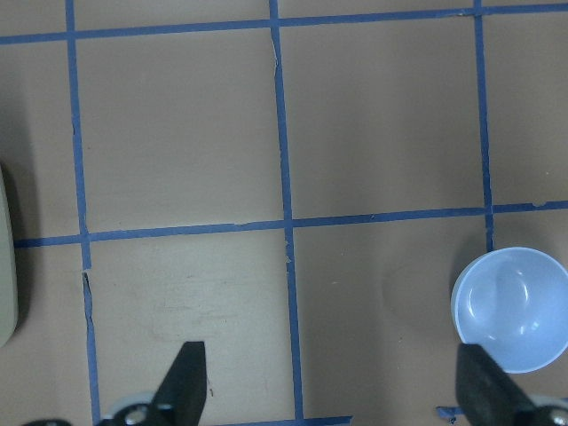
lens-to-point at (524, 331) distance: 18.8 in
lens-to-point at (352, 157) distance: 19.3 in
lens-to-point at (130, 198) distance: 19.3 in
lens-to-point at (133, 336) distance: 19.4 in
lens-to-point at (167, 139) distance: 19.2 in
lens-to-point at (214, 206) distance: 19.3 in
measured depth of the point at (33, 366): 19.4 in
